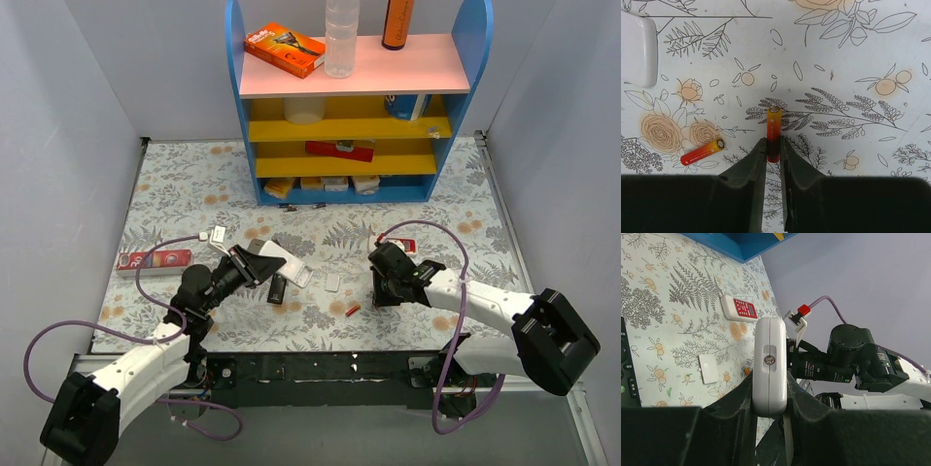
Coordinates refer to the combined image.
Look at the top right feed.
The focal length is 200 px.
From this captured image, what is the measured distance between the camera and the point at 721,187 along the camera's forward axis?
3.9cm

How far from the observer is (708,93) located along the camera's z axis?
0.474 feet

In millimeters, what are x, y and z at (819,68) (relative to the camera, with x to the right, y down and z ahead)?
(27, -30, 123)

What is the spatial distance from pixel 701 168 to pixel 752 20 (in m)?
0.135

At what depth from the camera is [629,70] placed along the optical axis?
0.143m

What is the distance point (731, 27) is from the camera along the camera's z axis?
0.122 m

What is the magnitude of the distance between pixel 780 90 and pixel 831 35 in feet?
0.152

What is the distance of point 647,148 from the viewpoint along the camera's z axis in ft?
0.594

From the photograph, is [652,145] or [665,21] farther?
[652,145]

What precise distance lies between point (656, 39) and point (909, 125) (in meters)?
0.182

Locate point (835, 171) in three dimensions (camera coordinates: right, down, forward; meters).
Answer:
(0.048, 0.044, 0.156)

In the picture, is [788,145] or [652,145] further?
[652,145]

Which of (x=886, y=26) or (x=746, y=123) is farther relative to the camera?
(x=746, y=123)

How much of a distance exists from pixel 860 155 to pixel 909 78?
0.062 meters

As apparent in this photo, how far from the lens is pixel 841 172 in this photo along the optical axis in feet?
0.511

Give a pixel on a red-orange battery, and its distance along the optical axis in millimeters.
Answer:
[774, 126], 138 millimeters

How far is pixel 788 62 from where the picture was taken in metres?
0.125

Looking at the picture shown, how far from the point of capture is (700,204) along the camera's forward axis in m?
0.031
